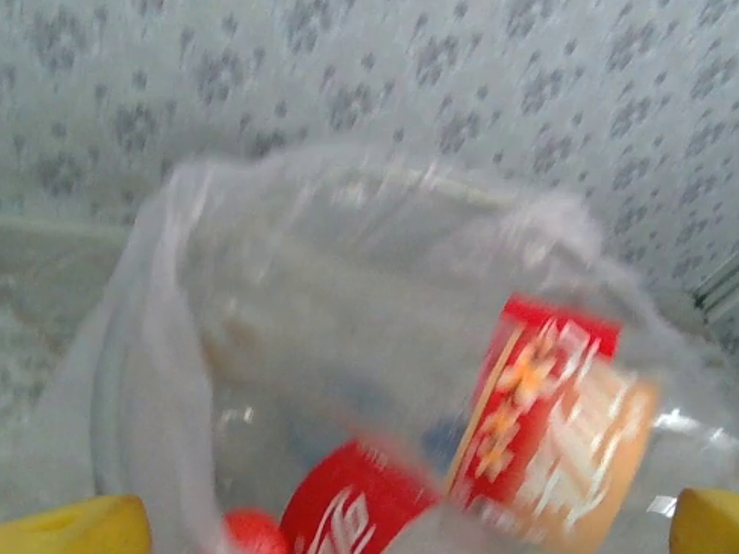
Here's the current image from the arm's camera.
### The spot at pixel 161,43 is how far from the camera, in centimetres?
47.2 cm

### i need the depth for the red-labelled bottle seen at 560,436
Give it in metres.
0.161 m

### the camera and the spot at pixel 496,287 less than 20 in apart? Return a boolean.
True

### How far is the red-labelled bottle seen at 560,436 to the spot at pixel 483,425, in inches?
0.9 in

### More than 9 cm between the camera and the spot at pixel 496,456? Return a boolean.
True

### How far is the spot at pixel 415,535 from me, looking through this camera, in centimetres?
18.7 cm

